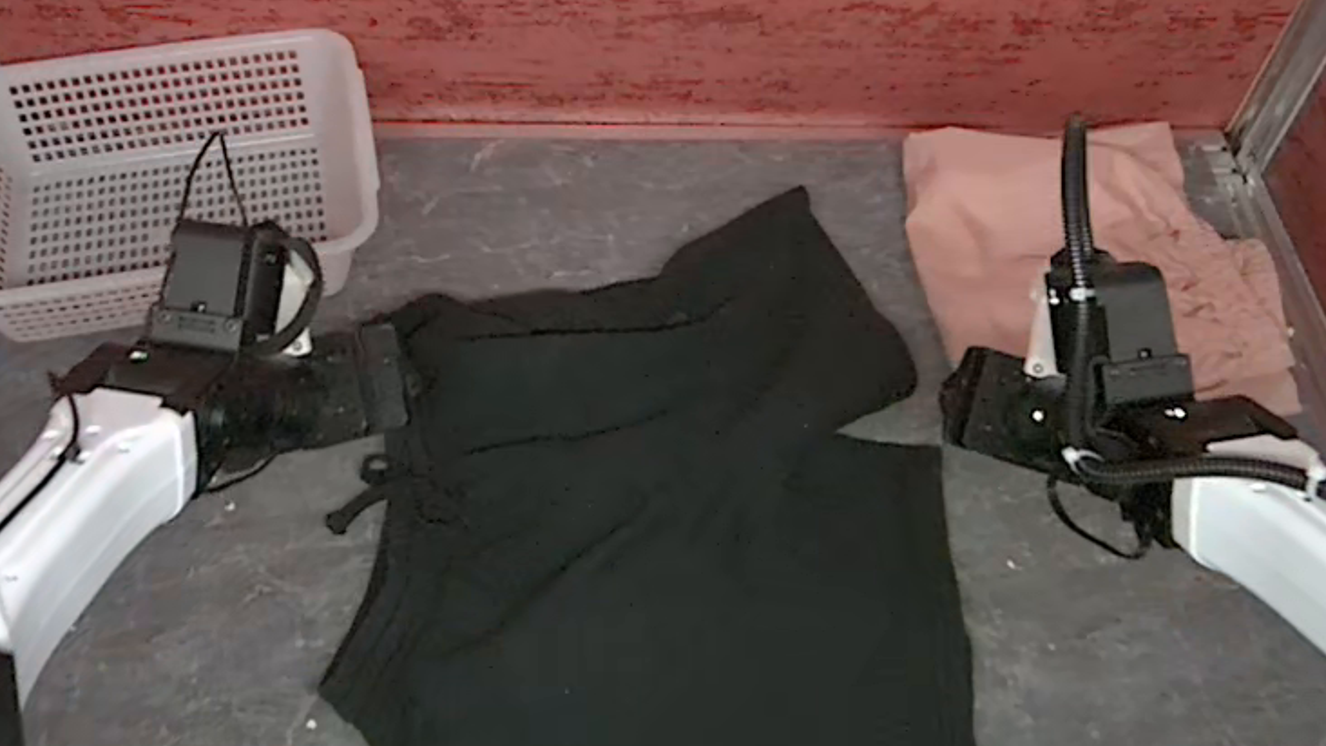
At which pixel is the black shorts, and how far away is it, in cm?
(656, 540), 95.2 cm
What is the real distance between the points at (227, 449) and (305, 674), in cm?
30.6
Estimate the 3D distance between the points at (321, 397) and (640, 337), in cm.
31.9
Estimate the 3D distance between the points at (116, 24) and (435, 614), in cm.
61.5
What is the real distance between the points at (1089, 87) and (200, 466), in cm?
93.2
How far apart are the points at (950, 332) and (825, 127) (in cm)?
27.0
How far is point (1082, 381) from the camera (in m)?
0.706
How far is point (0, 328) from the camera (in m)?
1.044
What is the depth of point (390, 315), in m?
1.081
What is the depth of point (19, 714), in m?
0.464
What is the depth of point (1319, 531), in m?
0.562
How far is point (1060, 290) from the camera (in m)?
0.737
